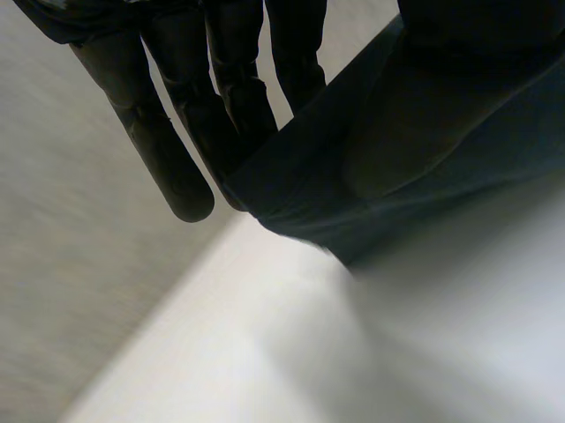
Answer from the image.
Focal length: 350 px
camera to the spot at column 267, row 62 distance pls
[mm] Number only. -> 647
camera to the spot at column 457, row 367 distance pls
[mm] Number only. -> 218
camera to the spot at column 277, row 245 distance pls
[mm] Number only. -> 477
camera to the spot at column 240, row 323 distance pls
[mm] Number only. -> 407
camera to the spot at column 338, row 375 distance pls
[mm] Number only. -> 275
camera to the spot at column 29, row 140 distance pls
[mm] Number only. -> 486
